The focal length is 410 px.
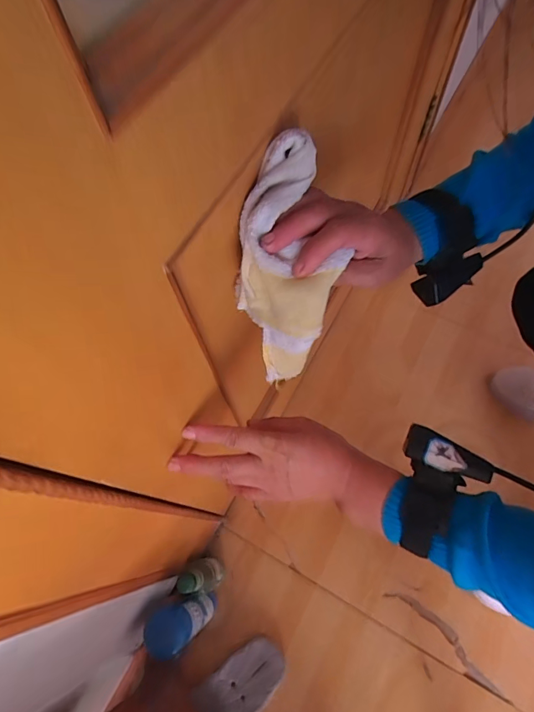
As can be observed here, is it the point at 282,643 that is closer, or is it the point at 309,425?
the point at 309,425

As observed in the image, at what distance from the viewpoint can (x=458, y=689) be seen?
2.228 ft

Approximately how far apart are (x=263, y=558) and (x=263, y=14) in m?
0.764

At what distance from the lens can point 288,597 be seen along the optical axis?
72.4cm

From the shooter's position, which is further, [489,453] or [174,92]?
[489,453]

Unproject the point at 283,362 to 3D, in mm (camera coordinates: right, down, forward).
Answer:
(15, 6, 370)

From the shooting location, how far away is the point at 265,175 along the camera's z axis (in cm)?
30.3

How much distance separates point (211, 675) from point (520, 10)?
5.551 feet

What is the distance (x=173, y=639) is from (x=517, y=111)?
5.498ft

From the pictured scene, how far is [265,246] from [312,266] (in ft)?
0.125

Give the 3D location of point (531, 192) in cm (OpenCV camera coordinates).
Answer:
(25.2, -15.6, 39.4)

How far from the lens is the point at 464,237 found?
0.387 meters

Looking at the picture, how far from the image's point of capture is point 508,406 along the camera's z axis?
84.8 cm

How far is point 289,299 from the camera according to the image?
12.01 inches

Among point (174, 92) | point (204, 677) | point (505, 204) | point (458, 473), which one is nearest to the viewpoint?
point (174, 92)

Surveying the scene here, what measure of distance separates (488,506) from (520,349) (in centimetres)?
68.1

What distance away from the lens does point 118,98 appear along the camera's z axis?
5.94 inches

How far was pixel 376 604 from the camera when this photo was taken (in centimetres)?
72.8

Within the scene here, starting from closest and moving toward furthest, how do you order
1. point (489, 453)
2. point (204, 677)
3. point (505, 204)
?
point (505, 204)
point (204, 677)
point (489, 453)

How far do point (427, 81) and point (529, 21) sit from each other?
805mm

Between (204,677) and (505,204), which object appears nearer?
(505,204)

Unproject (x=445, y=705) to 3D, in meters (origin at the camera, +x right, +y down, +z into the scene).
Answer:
(0.289, 0.567, 0.672)

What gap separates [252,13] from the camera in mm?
190
